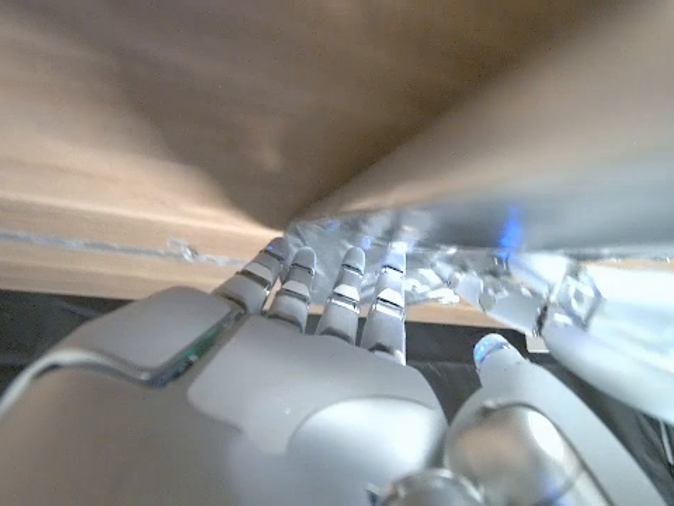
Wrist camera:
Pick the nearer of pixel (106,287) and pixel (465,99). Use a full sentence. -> Checking pixel (106,287) against pixel (465,99), the one with less depth is pixel (465,99).
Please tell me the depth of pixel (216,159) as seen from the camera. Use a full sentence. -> Relative to the camera, pixel (216,159) sits at a depth of 0.141 m.
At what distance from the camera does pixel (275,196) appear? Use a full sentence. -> The camera sees pixel (275,196) at a depth of 0.168 m.
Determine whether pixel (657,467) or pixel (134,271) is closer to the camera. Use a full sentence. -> Comparing pixel (657,467) and pixel (134,271), the smaller distance from the camera belongs to pixel (134,271).
